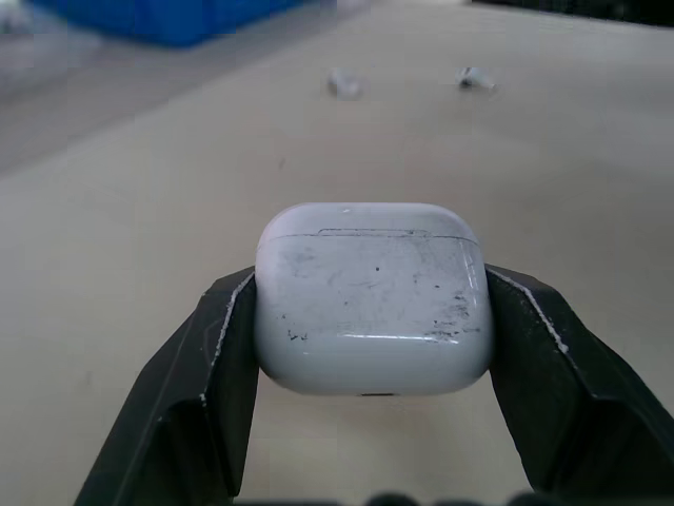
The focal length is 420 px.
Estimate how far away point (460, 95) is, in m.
0.290
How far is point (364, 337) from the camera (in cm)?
7.8
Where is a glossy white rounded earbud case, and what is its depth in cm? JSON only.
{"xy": [373, 308], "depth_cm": 8.1}
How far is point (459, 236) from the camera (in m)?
0.092
